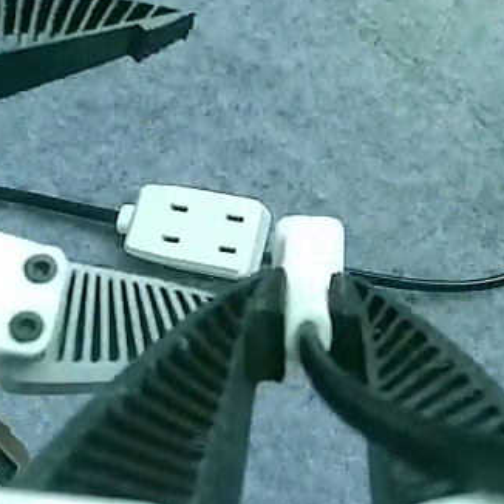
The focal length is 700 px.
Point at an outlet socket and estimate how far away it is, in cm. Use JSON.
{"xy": [195, 231], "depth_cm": 25.5}
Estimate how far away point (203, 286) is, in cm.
26.8
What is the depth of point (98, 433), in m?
0.08
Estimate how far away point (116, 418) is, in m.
0.09
